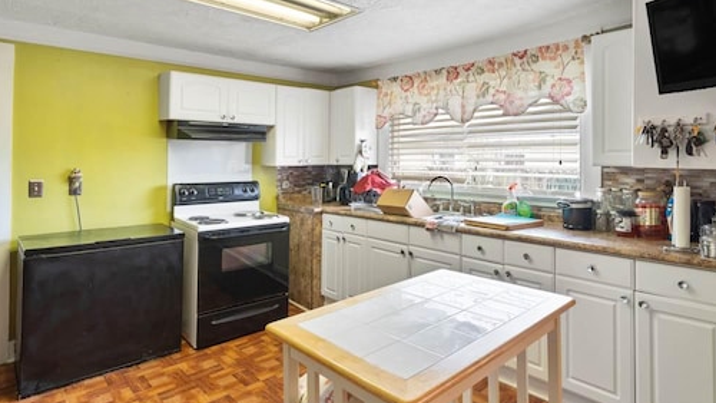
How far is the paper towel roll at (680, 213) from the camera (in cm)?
195.4
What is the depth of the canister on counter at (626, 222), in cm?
231.6
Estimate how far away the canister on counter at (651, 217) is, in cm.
226.4
